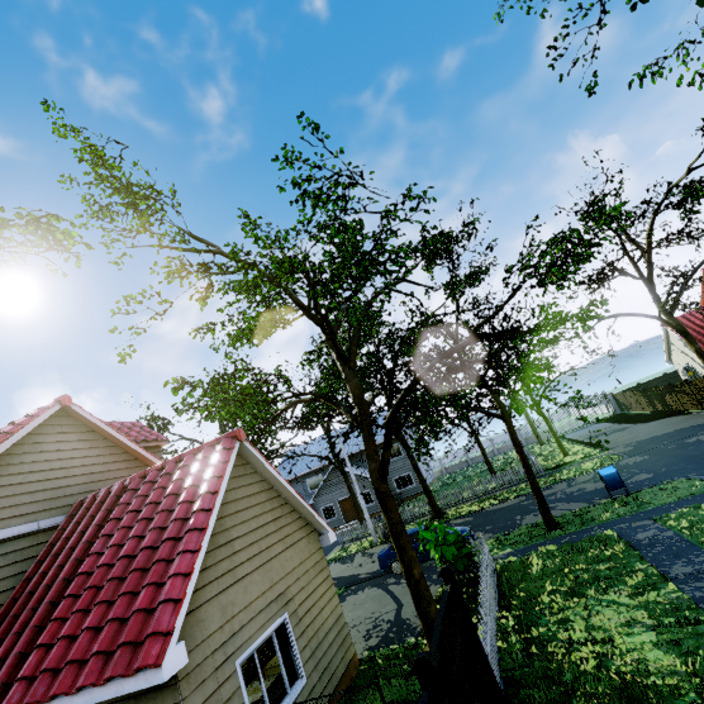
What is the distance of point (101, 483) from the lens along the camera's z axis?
11982mm

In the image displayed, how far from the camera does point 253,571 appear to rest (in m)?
8.80

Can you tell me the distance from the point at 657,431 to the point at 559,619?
79.4 feet

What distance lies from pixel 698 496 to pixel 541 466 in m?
17.4

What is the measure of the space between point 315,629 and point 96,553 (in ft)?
17.3

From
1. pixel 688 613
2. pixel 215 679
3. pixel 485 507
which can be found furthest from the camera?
pixel 485 507

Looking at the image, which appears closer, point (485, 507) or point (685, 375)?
point (485, 507)

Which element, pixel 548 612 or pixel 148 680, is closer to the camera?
pixel 148 680

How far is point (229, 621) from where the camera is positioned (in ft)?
25.0

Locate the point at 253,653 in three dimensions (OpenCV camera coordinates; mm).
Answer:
(-1878, 5775, 7852)

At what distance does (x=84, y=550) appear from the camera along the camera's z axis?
8.94 m

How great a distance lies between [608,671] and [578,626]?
178 centimetres

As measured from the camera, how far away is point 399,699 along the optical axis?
8.70 m

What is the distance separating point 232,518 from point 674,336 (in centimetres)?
3996

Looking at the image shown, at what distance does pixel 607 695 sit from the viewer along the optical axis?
6.64m

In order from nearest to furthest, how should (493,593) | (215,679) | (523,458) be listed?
(215,679) → (493,593) → (523,458)

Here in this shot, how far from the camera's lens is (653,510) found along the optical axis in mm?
14128

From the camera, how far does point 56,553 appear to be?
30.6 ft

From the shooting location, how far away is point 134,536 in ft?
27.4

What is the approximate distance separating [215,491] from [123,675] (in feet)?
10.0

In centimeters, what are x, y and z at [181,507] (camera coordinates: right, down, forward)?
(-348, 318, 835)

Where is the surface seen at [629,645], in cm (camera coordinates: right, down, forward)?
(526, 556, 776)
